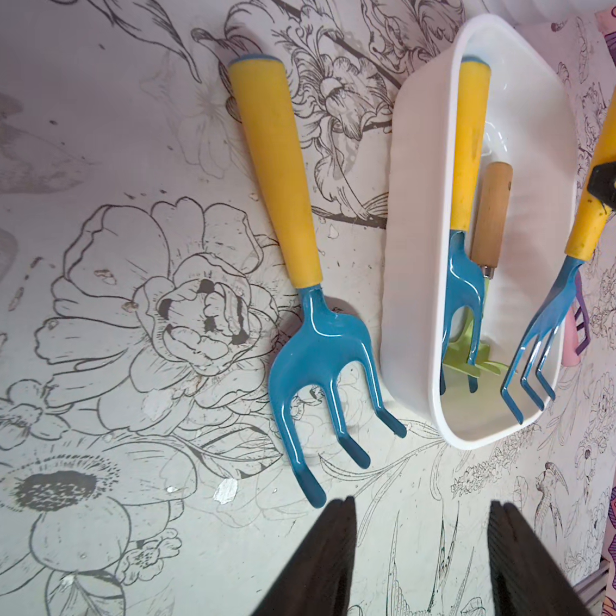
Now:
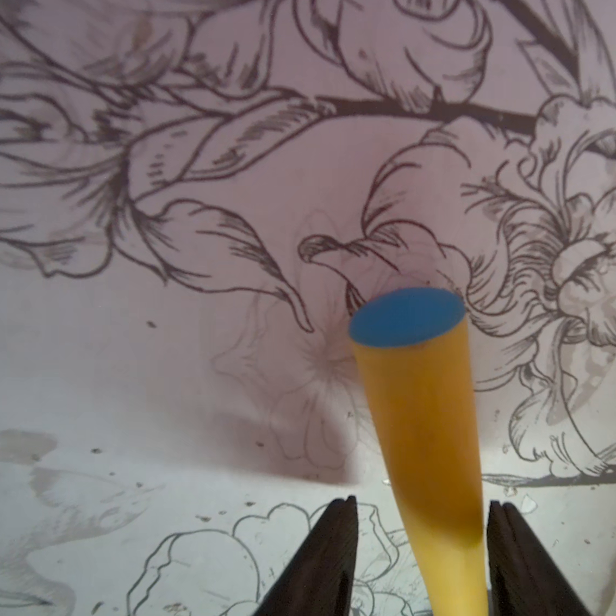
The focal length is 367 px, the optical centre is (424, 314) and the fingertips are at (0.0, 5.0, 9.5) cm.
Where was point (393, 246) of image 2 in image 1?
[241, 48]
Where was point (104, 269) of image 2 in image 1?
[75, 3]
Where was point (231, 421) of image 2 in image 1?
[151, 127]
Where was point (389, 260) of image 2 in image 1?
[239, 55]
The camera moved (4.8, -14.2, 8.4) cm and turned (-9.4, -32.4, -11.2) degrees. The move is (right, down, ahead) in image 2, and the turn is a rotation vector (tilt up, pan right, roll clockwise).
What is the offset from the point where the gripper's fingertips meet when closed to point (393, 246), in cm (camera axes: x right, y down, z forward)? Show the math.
Same point in image 1: (241, 48)
Lens distortion: small, but non-square pixels can throw off triangulation
Depth ≈ 8.7 cm
Right of the camera = (x − centre x) × depth / focal length = (393 − 424) × 8.7 / 367 = -0.7 cm
Down from the camera = (y − centre y) × depth / focal length = (246 − 314) × 8.7 / 367 = -1.6 cm
Offset = (right, down, depth) − fingertips = (-0.7, -1.6, 8.7) − (0.0, 5.0, 9.5) = (-0.7, -6.6, -0.8) cm
Would the fingertips close on that exact spot? no
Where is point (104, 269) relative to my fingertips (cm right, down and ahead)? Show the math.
Same point in image 1: (75, 3)
Lens distortion: small, but non-square pixels can throw off triangulation
Depth ≈ 7.7 cm
Right of the camera = (x − centre x) × depth / focal length = (104 − 424) × 7.7 / 367 = -6.7 cm
Down from the camera = (y − centre y) × depth / focal length = (269 − 314) × 7.7 / 367 = -0.9 cm
Offset = (right, down, depth) − fingertips = (-6.7, -0.9, 7.7) − (0.0, 5.0, 9.5) = (-6.7, -5.9, -1.8) cm
Would the fingertips close on that exact spot? no
